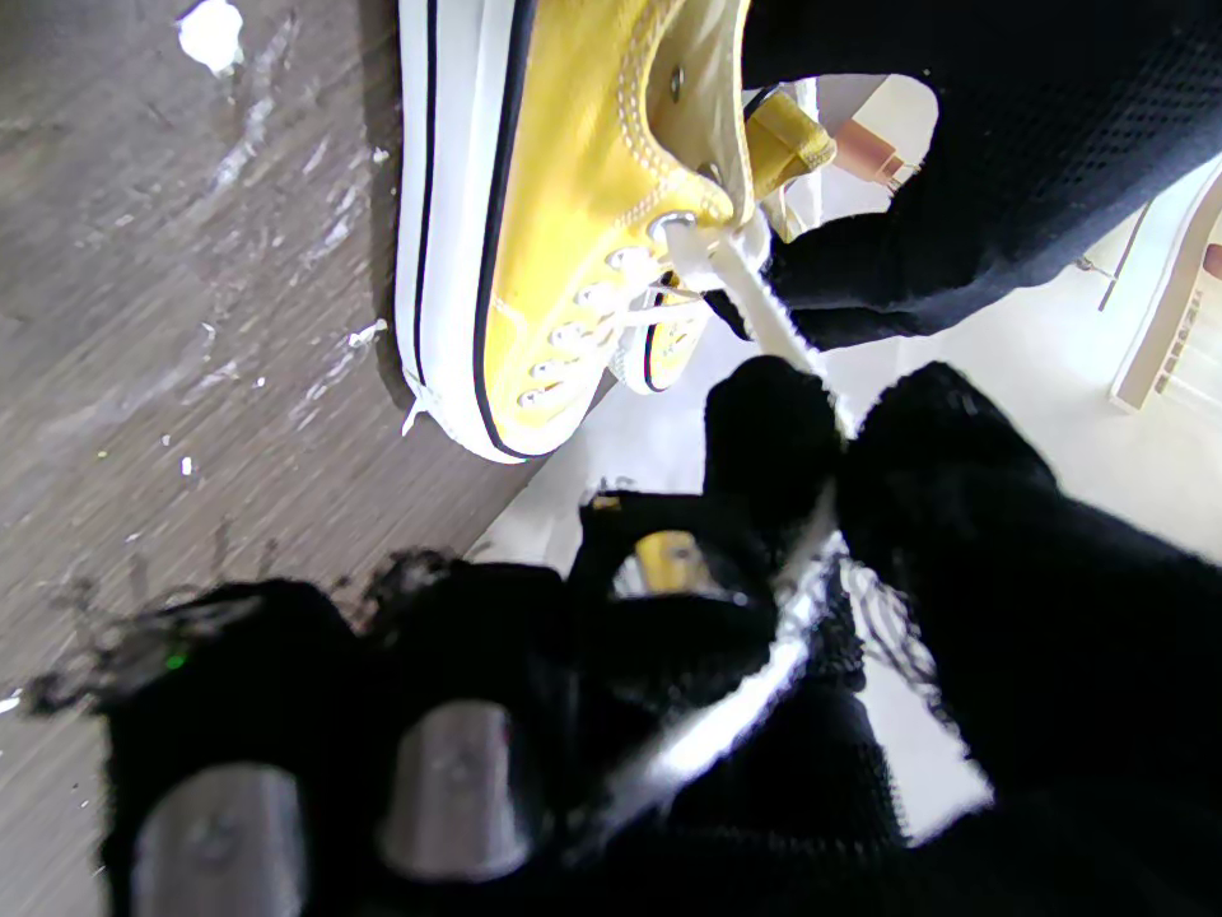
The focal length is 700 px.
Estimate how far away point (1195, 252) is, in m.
0.660
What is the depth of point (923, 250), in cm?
16.4
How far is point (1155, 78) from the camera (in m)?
0.134
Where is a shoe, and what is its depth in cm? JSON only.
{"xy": [573, 157], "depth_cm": 16.0}
